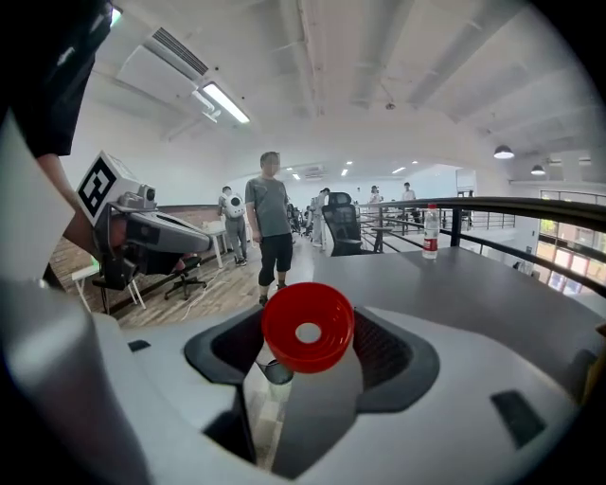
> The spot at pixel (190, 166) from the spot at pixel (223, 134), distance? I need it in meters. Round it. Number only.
1.2
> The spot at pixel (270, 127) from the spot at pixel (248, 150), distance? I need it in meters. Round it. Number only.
0.9
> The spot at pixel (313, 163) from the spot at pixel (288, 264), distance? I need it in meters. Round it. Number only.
2.9
